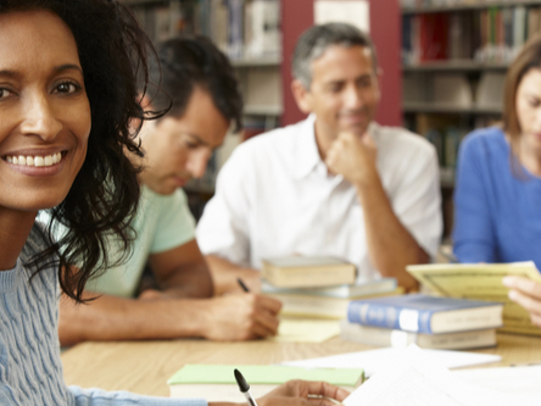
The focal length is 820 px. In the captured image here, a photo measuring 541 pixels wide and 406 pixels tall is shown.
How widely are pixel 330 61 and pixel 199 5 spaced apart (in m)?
2.52

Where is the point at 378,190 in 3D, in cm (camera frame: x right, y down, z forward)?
(31, -3, 234)

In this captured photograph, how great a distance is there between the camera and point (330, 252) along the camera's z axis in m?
2.52

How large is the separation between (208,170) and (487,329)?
11.4 ft

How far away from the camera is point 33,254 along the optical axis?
96 cm

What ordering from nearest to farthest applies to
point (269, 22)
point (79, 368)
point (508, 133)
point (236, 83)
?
point (79, 368) < point (236, 83) < point (508, 133) < point (269, 22)

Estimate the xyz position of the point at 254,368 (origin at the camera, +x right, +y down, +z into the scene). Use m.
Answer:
(-0.02, 0.25, 1.22)

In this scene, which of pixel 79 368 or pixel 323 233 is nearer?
pixel 79 368

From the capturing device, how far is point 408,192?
2.52 m

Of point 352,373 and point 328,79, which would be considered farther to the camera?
point 328,79

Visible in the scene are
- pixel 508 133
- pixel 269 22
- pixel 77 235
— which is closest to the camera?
pixel 77 235

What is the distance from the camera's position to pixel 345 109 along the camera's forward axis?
2.49m

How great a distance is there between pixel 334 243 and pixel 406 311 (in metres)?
1.05

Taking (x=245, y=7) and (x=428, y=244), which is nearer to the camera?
(x=428, y=244)

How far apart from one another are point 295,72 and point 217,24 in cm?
227

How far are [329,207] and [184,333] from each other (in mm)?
1004

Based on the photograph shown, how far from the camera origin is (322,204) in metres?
2.52

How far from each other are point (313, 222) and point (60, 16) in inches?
66.1

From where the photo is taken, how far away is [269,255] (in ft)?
8.17

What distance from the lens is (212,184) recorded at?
4853 millimetres

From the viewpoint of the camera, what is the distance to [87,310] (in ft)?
5.33

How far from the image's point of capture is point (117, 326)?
1.61 meters

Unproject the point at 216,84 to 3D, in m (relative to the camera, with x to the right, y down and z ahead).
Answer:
(-0.13, -0.29, 2.02)
